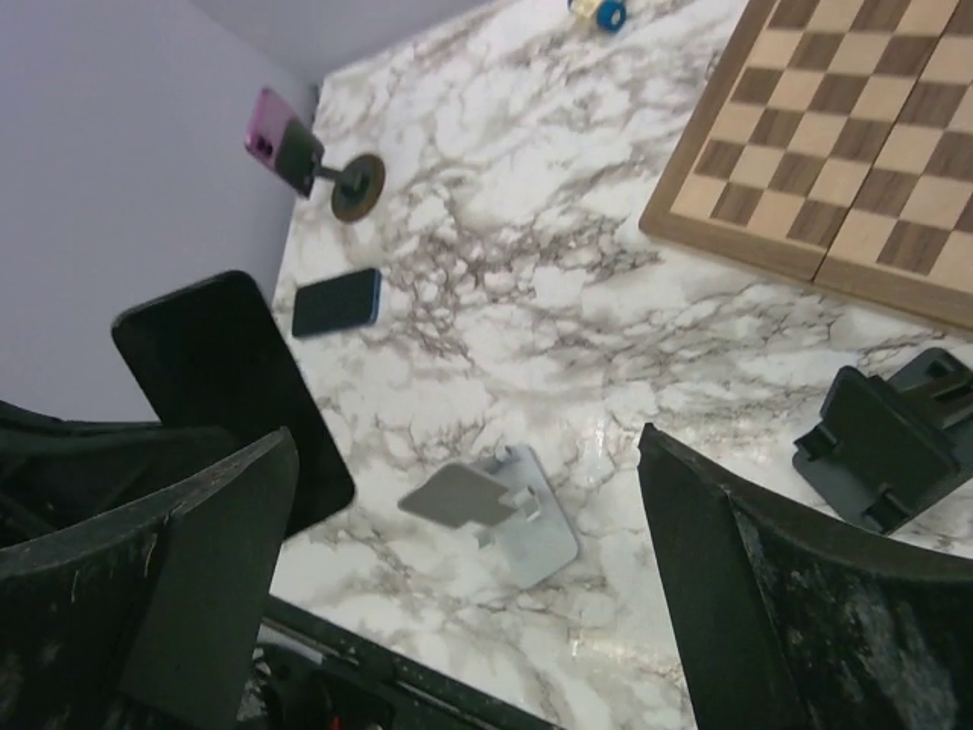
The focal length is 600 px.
### Is the gripper horizontally offset to the right of the black phone stand at (887, 452)? Return JSON.
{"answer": false}

### Select the object closer to the gripper's fingertips: the chessboard at (818, 168) or the grey stand at (502, 493). Return JSON.
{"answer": "grey stand"}

### For reaching the chessboard at (818, 168), does the black phone stand at (887, 452) go up or down in the picture? Return JSON.
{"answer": "up"}

### If the black phone stand at (887, 452) is the reference, is the grey stand at (502, 493) farther from the camera or closer? Return JSON.
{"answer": "farther"}

